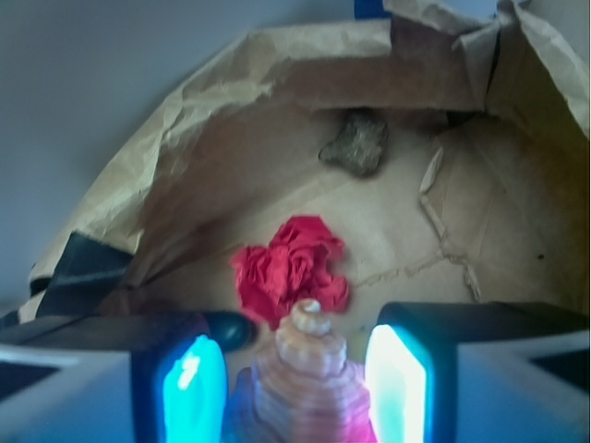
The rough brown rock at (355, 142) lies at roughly 6.8 in from the camera.
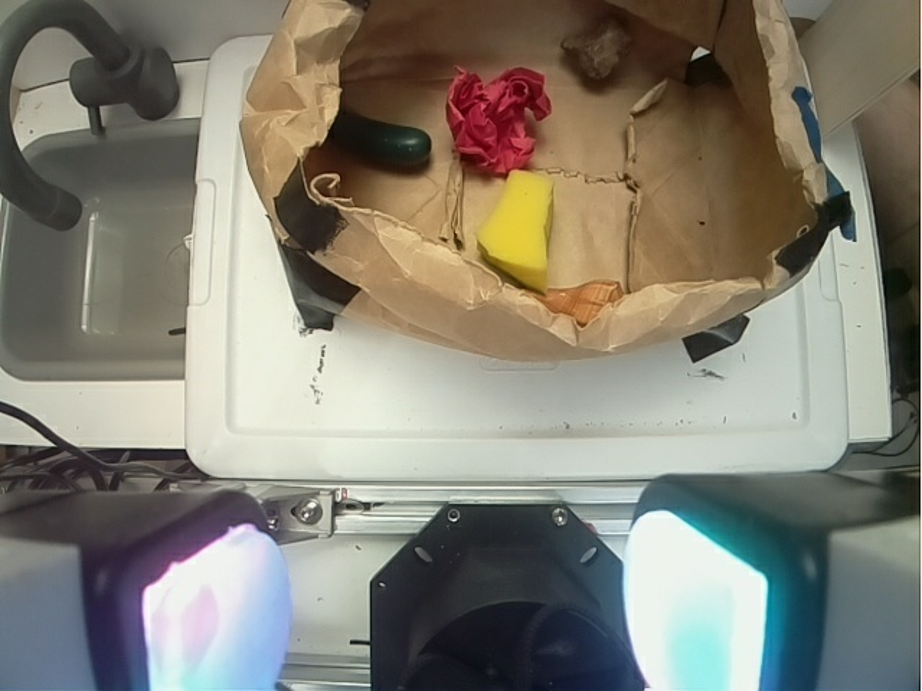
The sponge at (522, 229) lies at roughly 10.3 in from the camera.
